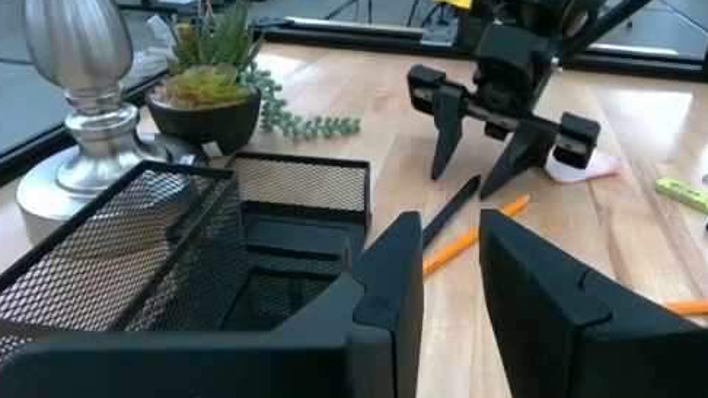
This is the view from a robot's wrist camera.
- the orange pencil at x=517, y=204 lateral offset from the fingertips: Right by 84 mm
- end effector approach offset of the orange pencil at x=517, y=204: 255 mm
